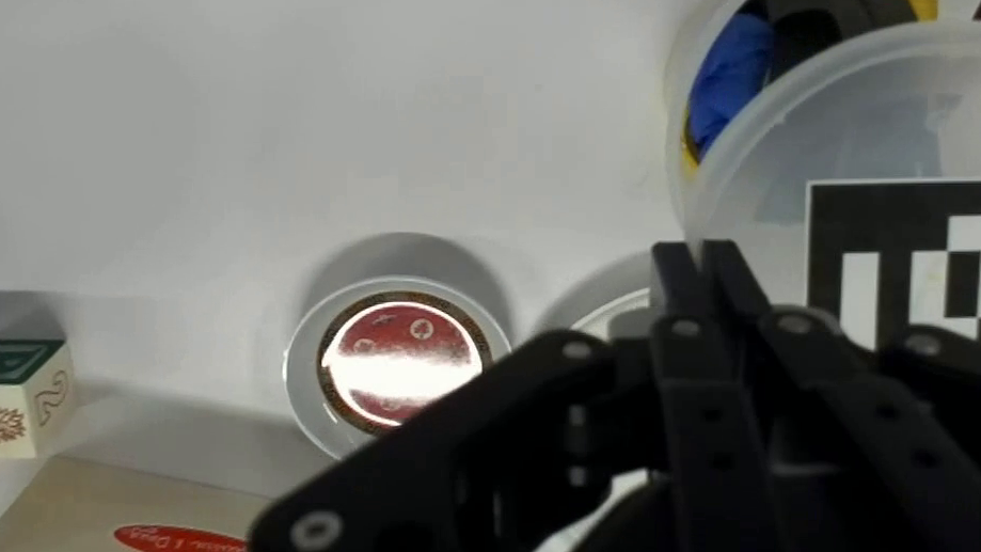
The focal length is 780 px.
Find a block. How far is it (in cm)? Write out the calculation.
Pixel: (1, 394)
Opposite edges: (4, 340), (4, 458)
Span in pixels = 458 − 340 = 118 px
Real span ≈ 4.2 cm
Distance = focal length × real span / span in pixels = 780 × 4.2 / 118 = 27.8 cm
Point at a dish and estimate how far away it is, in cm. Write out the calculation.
Pixel: (303, 379)
Opposite edges: (292, 406), (465, 295)
Span in pixels = √((465 − 292)² + (406 − 295)²) = 206 px
Real span ≈ 7.9 cm
Distance = focal length × real span / span in pixels = 780 × 7.9 / 206 = 29.9 cm
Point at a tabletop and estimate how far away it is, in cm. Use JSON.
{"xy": [242, 69], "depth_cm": 26.8}
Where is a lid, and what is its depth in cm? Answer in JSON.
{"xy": [943, 132], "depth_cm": 17.7}
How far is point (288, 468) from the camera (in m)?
0.322
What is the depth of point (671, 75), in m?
0.279
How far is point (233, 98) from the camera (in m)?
0.271
